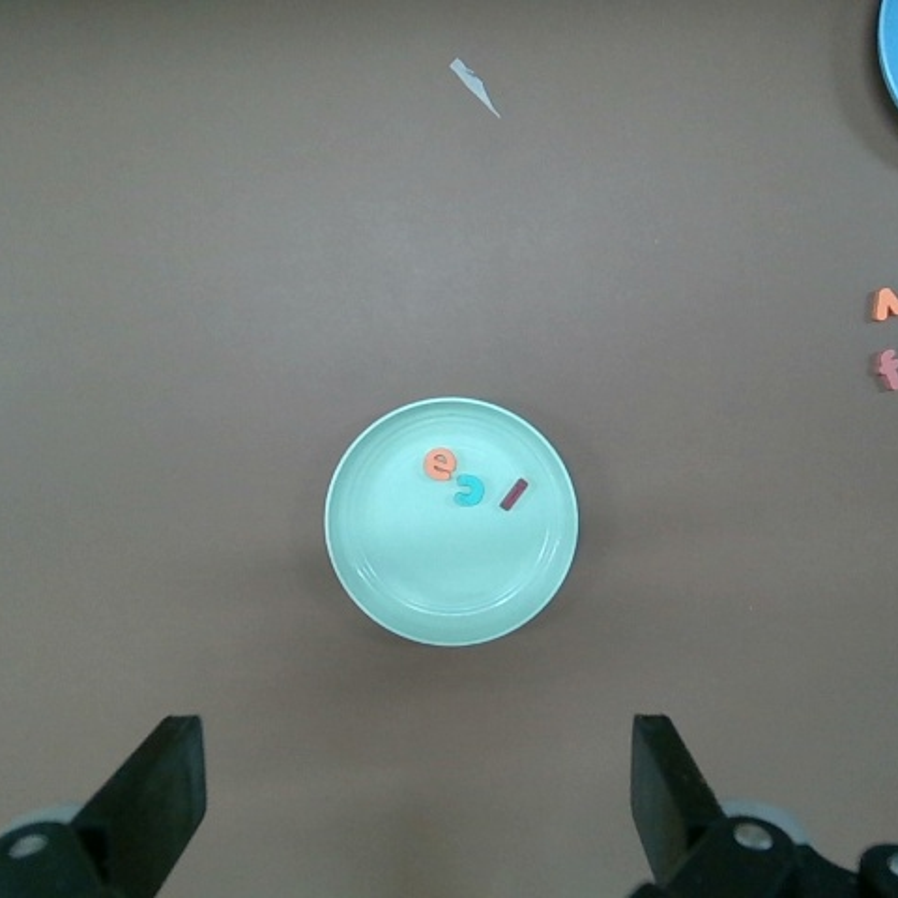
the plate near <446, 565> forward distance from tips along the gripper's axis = 419 mm
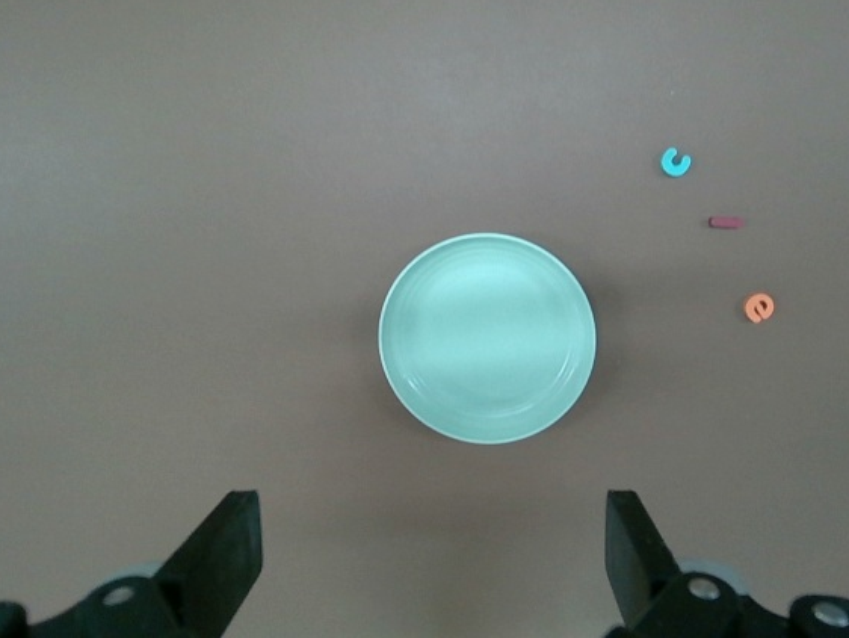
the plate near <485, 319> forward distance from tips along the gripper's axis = 384 mm
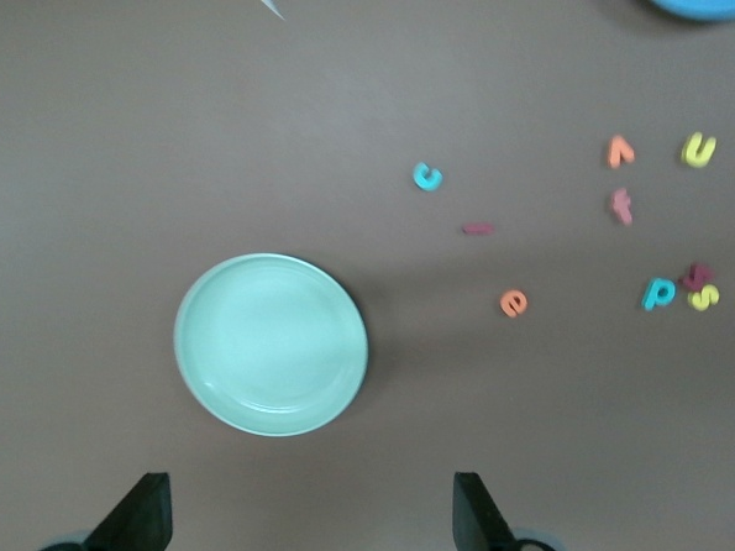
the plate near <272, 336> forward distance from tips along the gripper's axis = 342 mm
